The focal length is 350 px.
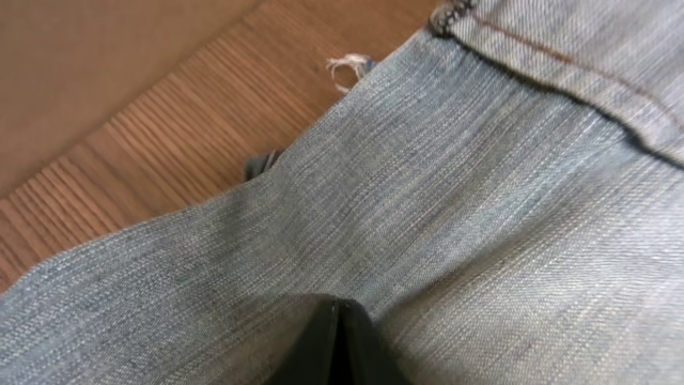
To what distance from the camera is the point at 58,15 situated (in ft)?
0.47

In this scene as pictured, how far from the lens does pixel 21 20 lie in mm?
140

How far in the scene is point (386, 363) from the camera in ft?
0.20

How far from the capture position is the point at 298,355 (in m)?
0.06

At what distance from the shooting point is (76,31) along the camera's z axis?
14.9cm

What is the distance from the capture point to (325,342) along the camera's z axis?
69mm
